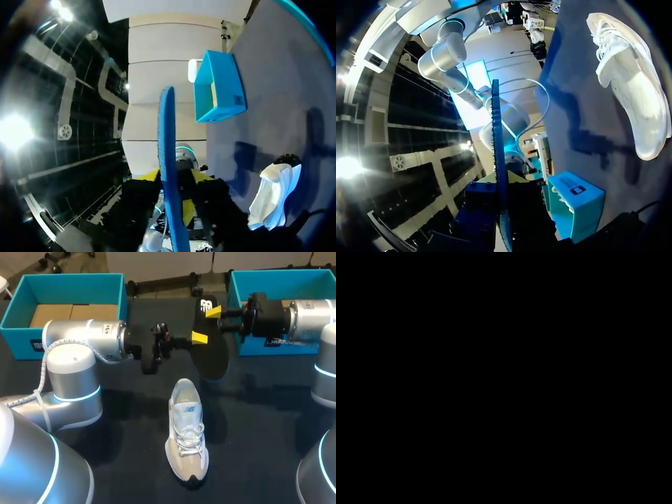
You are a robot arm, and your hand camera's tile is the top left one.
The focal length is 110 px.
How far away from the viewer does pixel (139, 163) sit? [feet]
6 ft
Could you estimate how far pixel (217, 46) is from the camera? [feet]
5 ft
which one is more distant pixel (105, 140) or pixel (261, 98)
pixel (105, 140)
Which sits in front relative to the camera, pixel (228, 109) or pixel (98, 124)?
pixel (228, 109)
